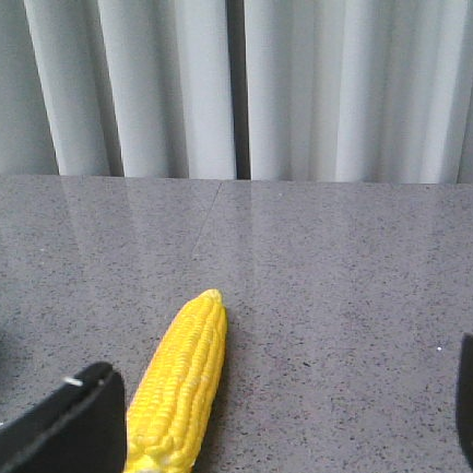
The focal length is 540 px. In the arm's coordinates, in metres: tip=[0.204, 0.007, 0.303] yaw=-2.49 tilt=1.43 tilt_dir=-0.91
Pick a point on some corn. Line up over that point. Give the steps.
Corn: pixel (172, 403)
Spot straight below the gripper: below the image
Error right in the image ≈ -0.076 m
Error up in the image ≈ 0.142 m
Image right, in the arm's axes = (cos(yaw), sin(yaw)) = (cos(-2.49), sin(-2.49)) = (-0.795, -0.606)
Image up, in the arm's axes = (-sin(yaw), cos(yaw)) = (0.606, -0.795)
Move = error right * image right + error up * image up = -0.076 * (-0.795, -0.606) + 0.142 * (0.606, -0.795) = (0.146, -0.067) m
Goal = tip + move = (0.204, 0.007) + (0.146, -0.067) = (0.350, -0.060) m
Distance to move = sqrt(0.146^2 + (-0.067)^2) = 0.161 m
Lined up to begin with (within 0.02 m)? 0.161 >= 0.02, so no
